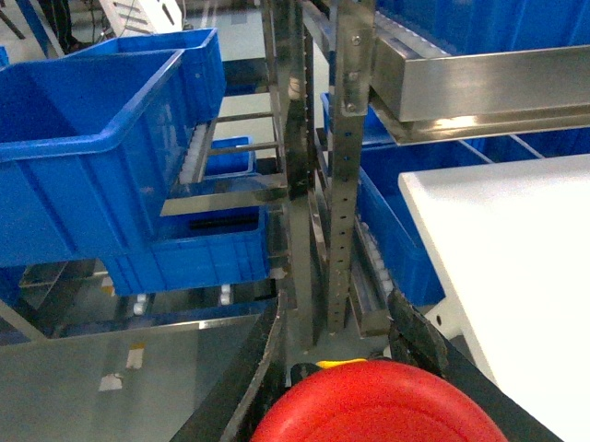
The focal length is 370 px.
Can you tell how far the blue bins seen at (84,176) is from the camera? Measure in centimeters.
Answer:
approximately 40.8 centimeters
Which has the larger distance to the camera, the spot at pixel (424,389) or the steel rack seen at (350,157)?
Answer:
the steel rack seen at (350,157)
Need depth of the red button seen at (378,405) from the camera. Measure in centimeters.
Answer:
approximately 6.3 centimeters
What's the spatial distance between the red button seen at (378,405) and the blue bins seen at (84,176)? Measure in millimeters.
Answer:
approximately 436 millimeters
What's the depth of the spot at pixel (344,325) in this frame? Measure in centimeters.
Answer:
approximately 116.3 centimeters
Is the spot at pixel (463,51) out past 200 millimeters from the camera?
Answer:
yes
